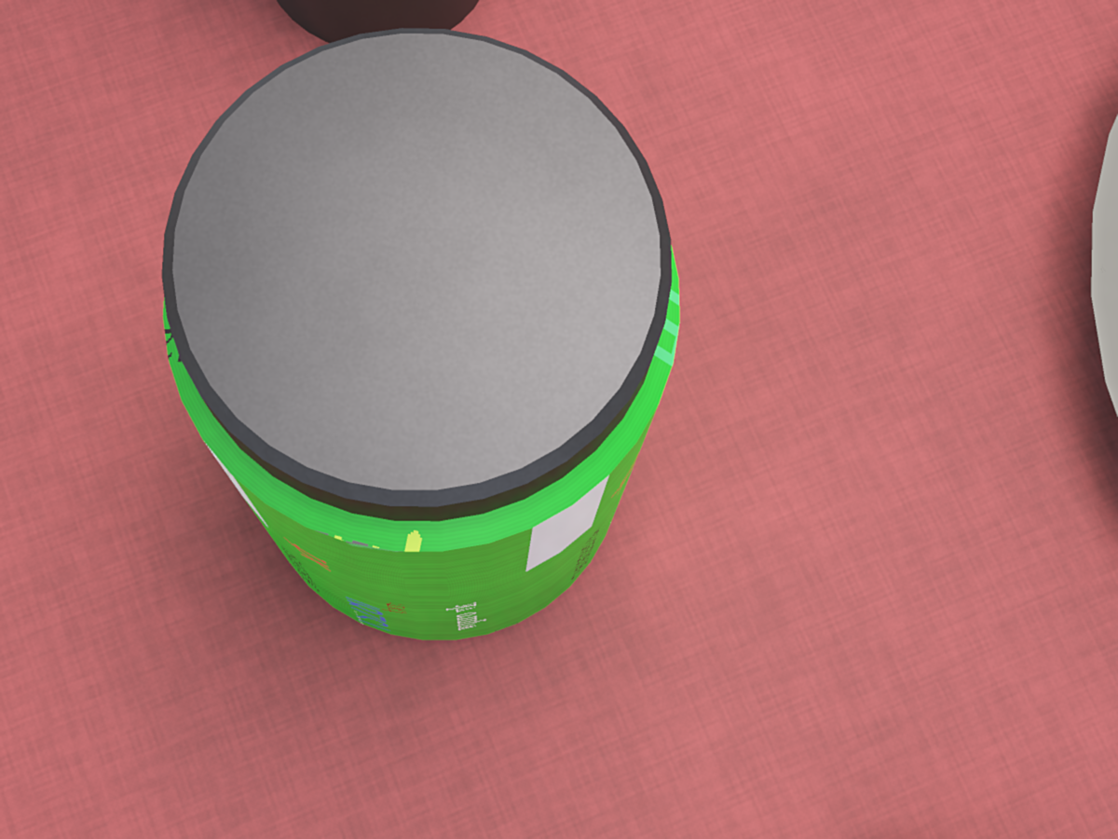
Looking through the camera, the spot at pixel (661, 184) is about 15.3 inches away.
The jar located at (423, 322) lies at a distance from the spot at pixel (392, 80) of about 1.5 inches.
Depth comparison of the jar located at (423, 322) and the spot at pixel (989, 813): the farther is the spot at pixel (989, 813).
From the camera's viewpoint, the farther of the spot at pixel (274, 474) and the spot at pixel (157, 225) is the spot at pixel (157, 225).
In this image, the depth of the spot at pixel (288, 356) is roughly 9.0 inches.
Comparing the spot at pixel (1074, 30) and the spot at pixel (392, 80), the smaller distance from the camera belongs to the spot at pixel (392, 80).
